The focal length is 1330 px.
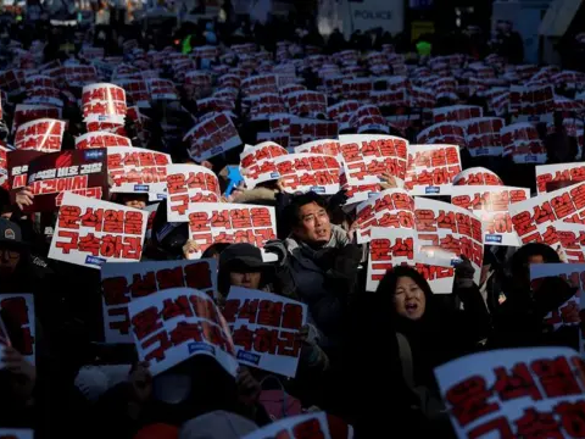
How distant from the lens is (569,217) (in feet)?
29.9

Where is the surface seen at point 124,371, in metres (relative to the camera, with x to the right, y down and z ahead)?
(-0.80, 0.73, 6.38)

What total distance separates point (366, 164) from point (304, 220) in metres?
3.54

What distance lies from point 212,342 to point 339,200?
4246mm

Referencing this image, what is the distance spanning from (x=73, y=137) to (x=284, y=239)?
6.61 metres

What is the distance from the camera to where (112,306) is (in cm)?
695

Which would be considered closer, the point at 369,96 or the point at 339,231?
the point at 339,231

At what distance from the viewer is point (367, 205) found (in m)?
9.44

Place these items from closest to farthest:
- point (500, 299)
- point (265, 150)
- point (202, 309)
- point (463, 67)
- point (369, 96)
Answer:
point (202, 309) < point (500, 299) < point (265, 150) < point (369, 96) < point (463, 67)

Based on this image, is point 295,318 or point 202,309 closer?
point 202,309

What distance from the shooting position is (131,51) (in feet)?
124

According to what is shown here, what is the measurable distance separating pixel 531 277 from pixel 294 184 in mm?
4306

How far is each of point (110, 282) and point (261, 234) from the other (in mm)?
2452

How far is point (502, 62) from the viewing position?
113 ft

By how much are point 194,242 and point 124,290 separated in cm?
206

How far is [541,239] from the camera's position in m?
8.96

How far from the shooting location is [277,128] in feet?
51.7

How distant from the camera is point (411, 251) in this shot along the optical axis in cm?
801

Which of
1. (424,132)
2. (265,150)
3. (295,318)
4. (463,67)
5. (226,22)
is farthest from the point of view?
(226,22)

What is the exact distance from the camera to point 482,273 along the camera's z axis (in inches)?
351

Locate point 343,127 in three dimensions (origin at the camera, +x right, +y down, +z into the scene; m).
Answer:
(0.66, -1.20, 17.32)

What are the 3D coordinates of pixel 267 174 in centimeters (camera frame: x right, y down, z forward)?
(-21, -38, 1141)

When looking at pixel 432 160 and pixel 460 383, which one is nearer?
pixel 460 383
